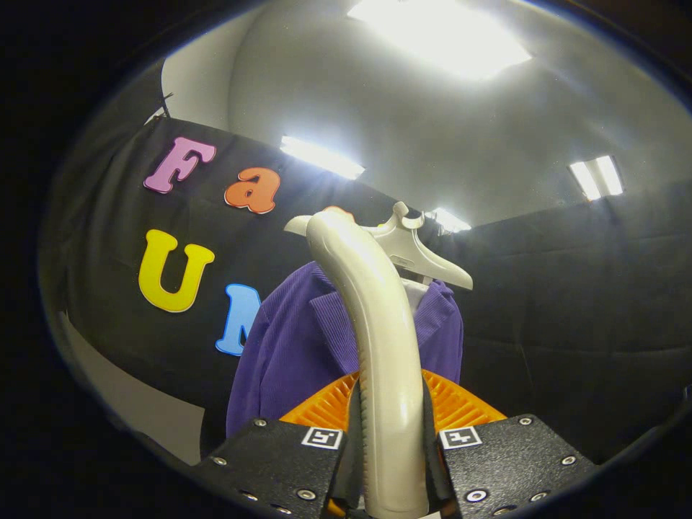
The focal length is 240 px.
In terms of distance to the camera, which is greater: the spot at (248, 126) or the spot at (404, 385)? Reply in plain English. Answer: The spot at (248, 126) sits farther back.
how far between the spot at (248, 126) and the spot at (472, 357)
Reply in plain English. Answer: The distance is about 298.9 cm.
The spot at (504, 293) is how far from the camera? Reply in plain English. Answer: 66.6 cm.
Who's closer to the camera, the spot at (333, 130) or the spot at (469, 353)? Reply in plain English. Answer: The spot at (469, 353) is in front.
For this image, determine the depth of the spot at (462, 141). Reply in plain English. Answer: It's about 176.3 cm away.
